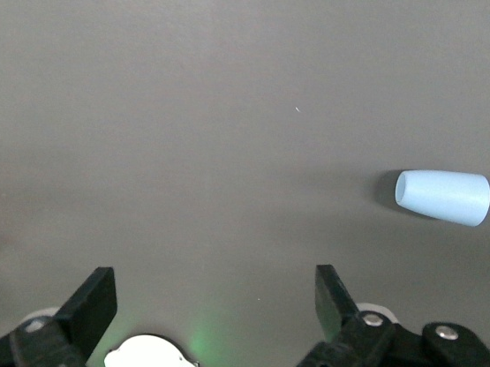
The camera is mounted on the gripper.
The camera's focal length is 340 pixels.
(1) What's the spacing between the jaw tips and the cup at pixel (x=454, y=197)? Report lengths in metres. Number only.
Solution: 0.439
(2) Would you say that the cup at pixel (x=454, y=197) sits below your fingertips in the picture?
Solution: no
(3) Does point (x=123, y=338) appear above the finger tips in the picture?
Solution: no
